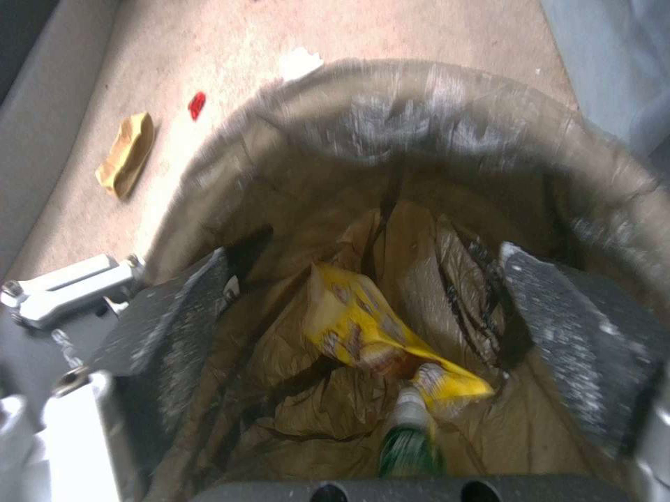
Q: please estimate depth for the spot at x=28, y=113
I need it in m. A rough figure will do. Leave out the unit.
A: 0.94
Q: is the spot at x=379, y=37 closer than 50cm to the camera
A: no
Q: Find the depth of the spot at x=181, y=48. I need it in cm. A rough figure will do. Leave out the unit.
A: 110
